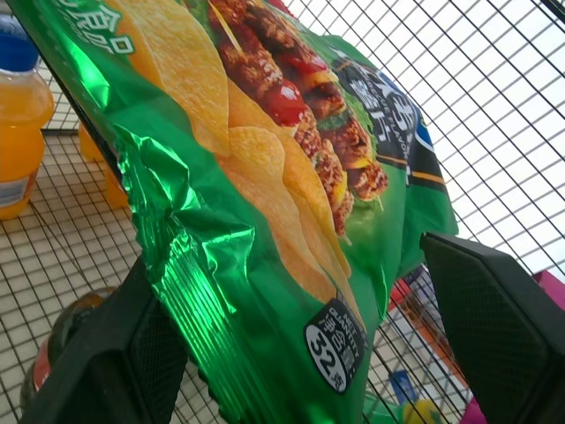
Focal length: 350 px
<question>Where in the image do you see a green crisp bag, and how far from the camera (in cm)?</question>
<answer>column 266, row 221, 7 cm</answer>
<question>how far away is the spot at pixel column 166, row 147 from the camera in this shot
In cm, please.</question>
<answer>7 cm</answer>
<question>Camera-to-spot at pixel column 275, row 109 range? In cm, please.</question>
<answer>10 cm</answer>
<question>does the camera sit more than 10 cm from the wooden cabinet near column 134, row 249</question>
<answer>This photo doesn't show any wooden cabinet.</answer>
